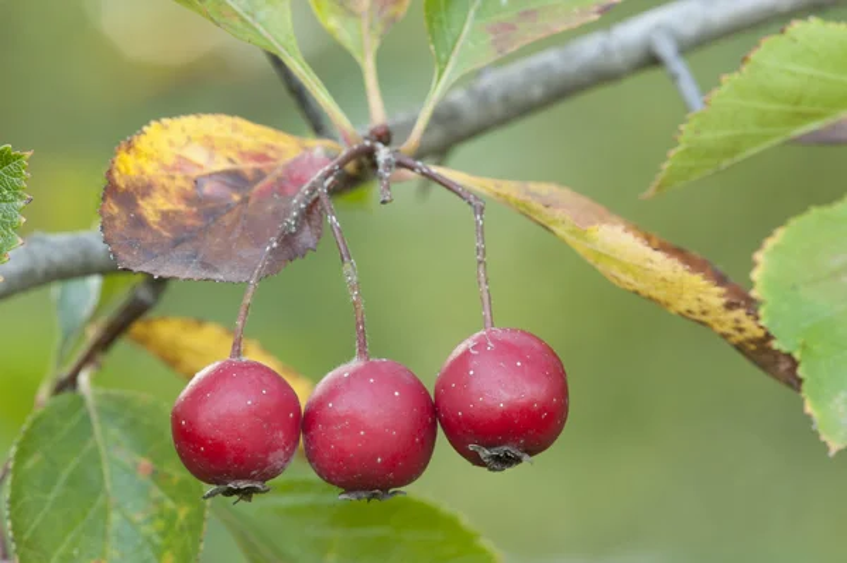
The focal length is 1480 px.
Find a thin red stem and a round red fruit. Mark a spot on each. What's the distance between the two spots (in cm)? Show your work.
Thin red stem: at (290, 229), depth ≈ 15.6 cm
Round red fruit: at (501, 398), depth ≈ 14.1 cm
Gap in the image plane ≈ 2.7 cm
Depth gap = 15.6 - 14.1 = 1.5 cm
Distance = √(gap in the image plane² + depth gap²) = √(2.7² + 1.5²) = 3.1 cm
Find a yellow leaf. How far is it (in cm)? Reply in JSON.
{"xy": [644, 264], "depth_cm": 15.6}
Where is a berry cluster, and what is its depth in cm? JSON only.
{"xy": [371, 394], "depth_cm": 14.1}
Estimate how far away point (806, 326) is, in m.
0.160
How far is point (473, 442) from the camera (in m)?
0.142
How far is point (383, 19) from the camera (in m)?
0.178
